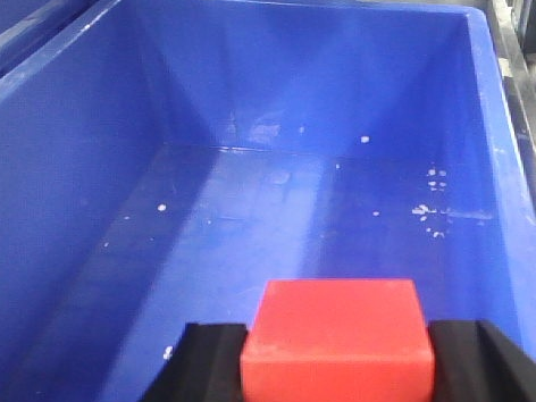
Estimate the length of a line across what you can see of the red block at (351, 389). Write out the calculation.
Physical size ≈ 3.1 cm
Endpoints: (242, 389), (433, 389)
Apparent size = 433 − 242 = 191 px
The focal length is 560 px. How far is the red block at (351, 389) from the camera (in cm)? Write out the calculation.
Depth = focal length × physical size ÷ apparent size = 560 × 3.1 ÷ 191 = 9.1 cm
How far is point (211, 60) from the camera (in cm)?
56.3
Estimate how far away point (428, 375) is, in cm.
9.3
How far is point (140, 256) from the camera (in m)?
0.493
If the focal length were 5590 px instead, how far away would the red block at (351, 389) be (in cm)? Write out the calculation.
Depth = focal length × physical size ÷ apparent size = 5590 × 3.1 ÷ 191 = 90.7 cm
